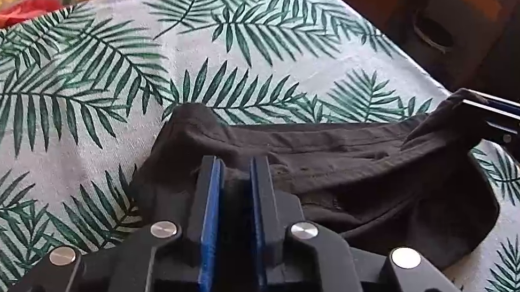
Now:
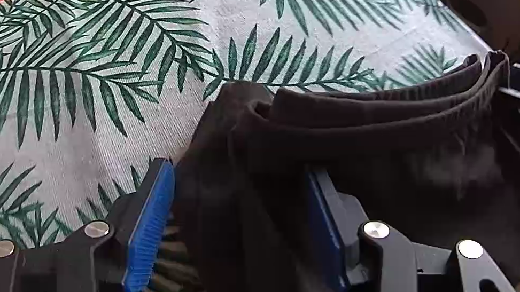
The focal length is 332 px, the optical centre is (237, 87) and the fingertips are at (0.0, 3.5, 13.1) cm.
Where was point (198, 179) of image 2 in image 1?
[155, 182]
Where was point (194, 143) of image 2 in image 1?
[152, 153]
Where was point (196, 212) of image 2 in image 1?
[153, 203]
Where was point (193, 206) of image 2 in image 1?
[151, 199]
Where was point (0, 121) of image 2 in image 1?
out of view
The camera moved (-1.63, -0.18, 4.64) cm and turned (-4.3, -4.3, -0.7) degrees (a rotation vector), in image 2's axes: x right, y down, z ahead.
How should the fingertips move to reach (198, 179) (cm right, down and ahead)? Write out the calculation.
Match in image 1: (155, 182)
Lens distortion: small
Corrected for the turn = (155, 182) rotated by (4.3, 4.3, 0.7) degrees = (181, 153)
Parallax in y = 153 - 179 = -26 px
Pixels from centre = 153 - 87 = 66 px
Depth = (focal length * move down - pixels from centre * move ahead) / parallax = (332 * (-0.18) - 66 * 4.64) / (-26) = (-59.76 - 306.24) / (-26) = -366 / (-26) = 14.1 cm
Right of the camera = (x - centre x) * depth / focal length = (198 - 237) * 14.1 / 332 = -1.7 cm
Down from the camera = (y - centre y) * depth / focal length = (179 - 87) * 14.1 / 332 = 3.9 cm
Offset = (right, down, depth) - fingertips = (-1.7, 3.9, 14.1) - (0.0, 3.5, 13.1) = (-1.7, 0.4, 1.0) cm
If I closed now, would that point be between the fingertips? maybe
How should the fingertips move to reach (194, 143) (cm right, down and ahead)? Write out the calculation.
Match in image 1: (152, 153)
Lens distortion: too large to triangulate
Depth by eye ≈ 14.9 cm
Right of the camera = (x - centre x) * depth / focal length = (194 - 237) * 14.9 / 332 = -1.9 cm
Down from the camera = (y - centre y) * depth / focal length = (143 - 87) * 14.9 / 332 = 2.5 cm
Offset = (right, down, depth) - fingertips = (-1.9, 2.5, 14.9) - (0.0, 3.5, 13.1) = (-1.9, -1.0, 1.8) cm
If I closed now, would that point be between the fingertips? no
